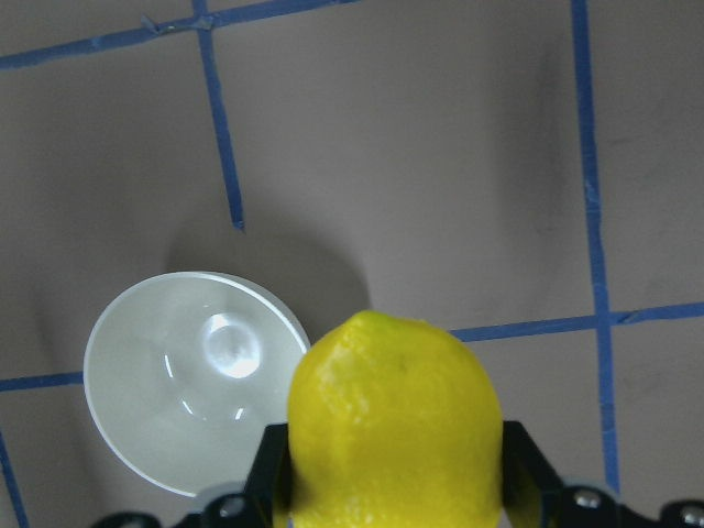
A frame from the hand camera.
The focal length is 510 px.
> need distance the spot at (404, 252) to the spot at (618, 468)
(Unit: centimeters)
22.5 centimetres
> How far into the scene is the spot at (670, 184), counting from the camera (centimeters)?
33.3 centimetres
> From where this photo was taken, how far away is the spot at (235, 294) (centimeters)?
36.9 centimetres
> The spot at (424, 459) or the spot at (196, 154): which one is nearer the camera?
the spot at (424, 459)
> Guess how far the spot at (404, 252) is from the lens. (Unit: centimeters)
35.8 centimetres
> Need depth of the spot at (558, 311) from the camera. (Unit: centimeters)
35.6 centimetres
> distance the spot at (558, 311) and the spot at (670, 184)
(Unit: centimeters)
11.0 centimetres
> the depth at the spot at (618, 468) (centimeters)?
37.4 centimetres
